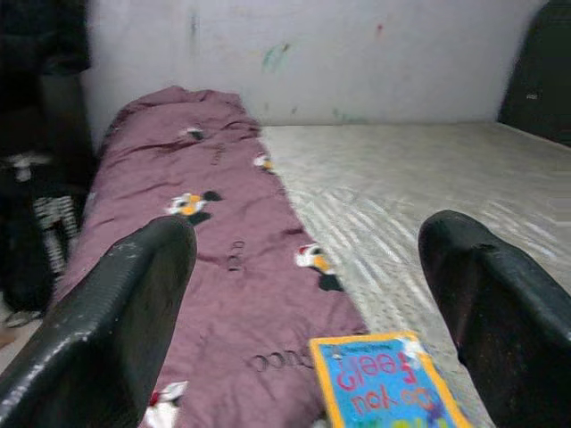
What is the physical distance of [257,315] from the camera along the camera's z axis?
1.739 feet

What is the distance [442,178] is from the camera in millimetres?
1085

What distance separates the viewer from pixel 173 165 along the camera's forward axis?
0.99 m

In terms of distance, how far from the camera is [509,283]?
2.56 inches

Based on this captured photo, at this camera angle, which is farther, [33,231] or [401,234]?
[33,231]

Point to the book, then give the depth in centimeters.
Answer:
[384, 384], 43.8 centimeters

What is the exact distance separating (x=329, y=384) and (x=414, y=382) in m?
0.11

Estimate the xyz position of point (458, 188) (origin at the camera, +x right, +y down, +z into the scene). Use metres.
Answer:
(0.479, -0.070, 1.022)

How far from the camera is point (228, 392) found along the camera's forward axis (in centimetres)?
36.3

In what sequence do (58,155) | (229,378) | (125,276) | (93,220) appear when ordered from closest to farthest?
(125,276) < (229,378) < (93,220) < (58,155)

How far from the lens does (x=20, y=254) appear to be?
1.03 meters

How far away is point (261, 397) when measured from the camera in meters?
0.37

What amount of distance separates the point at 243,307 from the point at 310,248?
0.19 m

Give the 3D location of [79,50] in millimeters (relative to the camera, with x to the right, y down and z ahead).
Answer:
(-549, -429, 953)

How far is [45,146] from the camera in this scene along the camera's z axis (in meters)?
1.00

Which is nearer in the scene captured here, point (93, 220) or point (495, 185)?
point (93, 220)

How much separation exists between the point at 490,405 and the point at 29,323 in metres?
1.23

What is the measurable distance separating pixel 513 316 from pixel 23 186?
1242 millimetres
